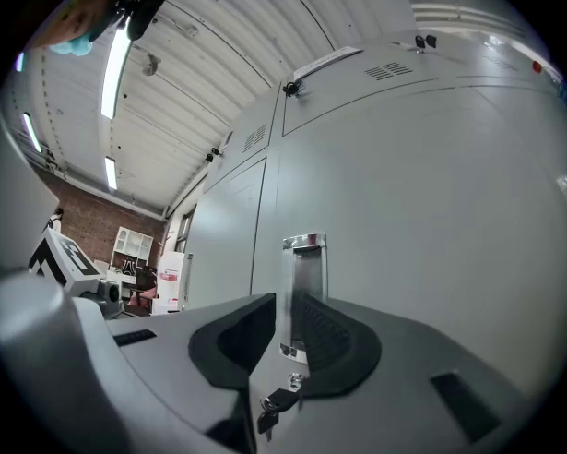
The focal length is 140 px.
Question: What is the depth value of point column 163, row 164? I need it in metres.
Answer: About 2.011 metres.

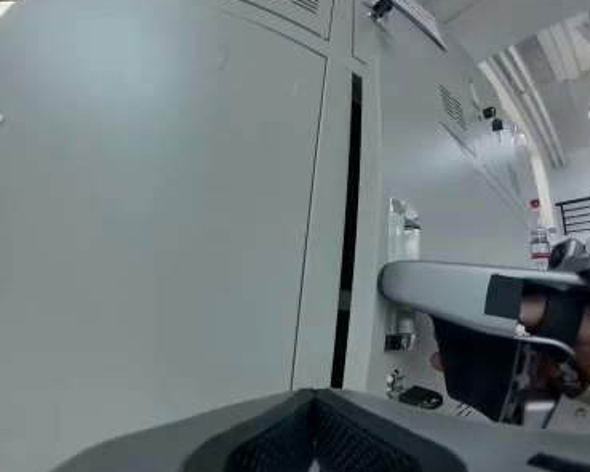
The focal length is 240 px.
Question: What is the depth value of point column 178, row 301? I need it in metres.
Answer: About 0.117 metres.

